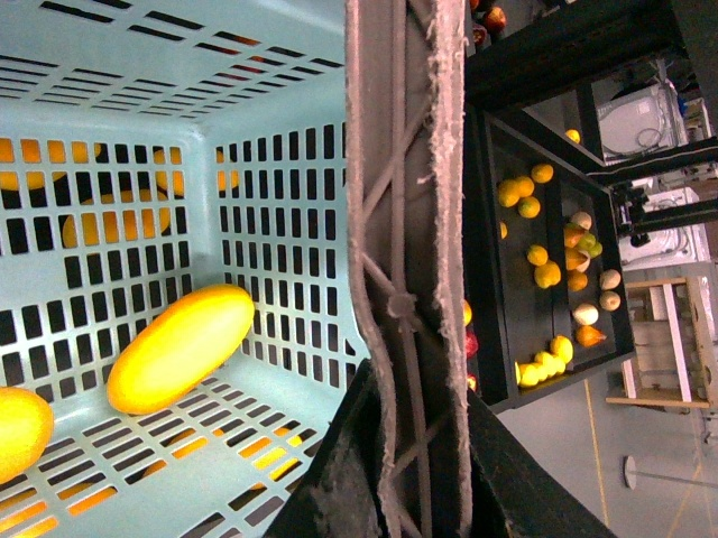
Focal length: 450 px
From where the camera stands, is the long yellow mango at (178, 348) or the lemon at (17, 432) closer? That would be the lemon.
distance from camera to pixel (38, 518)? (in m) It's roughly 0.230 m from the lens.
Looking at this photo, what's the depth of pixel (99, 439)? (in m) The camera is 0.289 m from pixel (99, 439).
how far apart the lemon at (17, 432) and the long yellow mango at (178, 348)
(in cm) I'd say 9.5 cm.
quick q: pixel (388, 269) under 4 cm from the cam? No.
